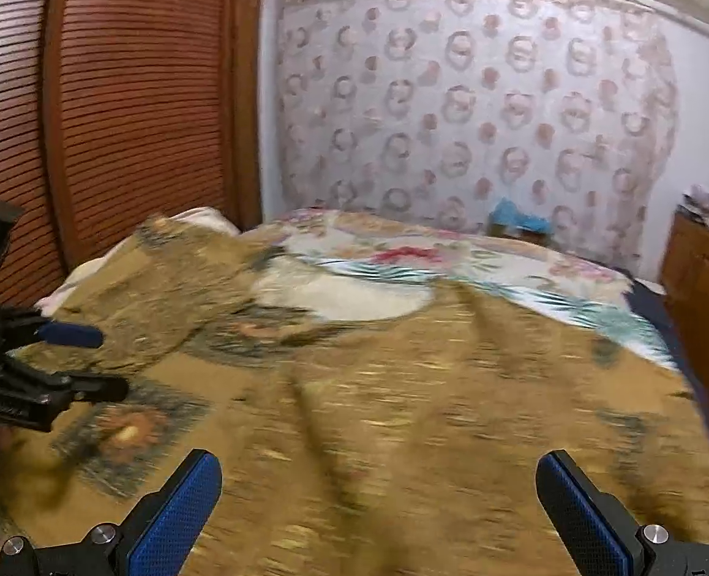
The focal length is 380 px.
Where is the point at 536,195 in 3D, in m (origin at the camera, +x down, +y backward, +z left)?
(-0.507, -1.785, -0.924)

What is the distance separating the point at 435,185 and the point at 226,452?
6.427 ft

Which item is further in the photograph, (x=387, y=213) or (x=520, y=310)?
(x=387, y=213)

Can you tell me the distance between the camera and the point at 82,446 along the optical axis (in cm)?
20.4

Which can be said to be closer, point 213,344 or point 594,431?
point 594,431

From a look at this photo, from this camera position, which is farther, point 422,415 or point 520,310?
point 520,310

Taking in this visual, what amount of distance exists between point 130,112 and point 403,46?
1.461 m

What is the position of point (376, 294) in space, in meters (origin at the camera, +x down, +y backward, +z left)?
(0.006, -0.385, -0.022)

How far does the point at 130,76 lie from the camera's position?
0.811m

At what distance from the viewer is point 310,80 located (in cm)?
197.4

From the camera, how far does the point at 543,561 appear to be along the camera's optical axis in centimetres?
12.8

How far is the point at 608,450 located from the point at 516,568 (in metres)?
0.106

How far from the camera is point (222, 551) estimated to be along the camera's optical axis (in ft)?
0.484

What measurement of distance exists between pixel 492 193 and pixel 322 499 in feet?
6.418

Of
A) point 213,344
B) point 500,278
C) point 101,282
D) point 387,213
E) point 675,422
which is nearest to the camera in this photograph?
point 675,422

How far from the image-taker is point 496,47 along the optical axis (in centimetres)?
156.8

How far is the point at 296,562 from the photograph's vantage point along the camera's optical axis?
0.468 ft

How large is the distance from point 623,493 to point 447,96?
6.544ft

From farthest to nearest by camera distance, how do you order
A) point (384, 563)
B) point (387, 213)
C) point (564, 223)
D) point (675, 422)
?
1. point (387, 213)
2. point (564, 223)
3. point (675, 422)
4. point (384, 563)

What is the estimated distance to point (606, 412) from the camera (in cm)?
21.8

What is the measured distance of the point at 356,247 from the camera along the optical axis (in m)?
1.279

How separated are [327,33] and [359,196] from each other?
101.2 centimetres

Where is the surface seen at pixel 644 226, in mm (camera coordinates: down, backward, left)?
(-387, -1565, -1491)
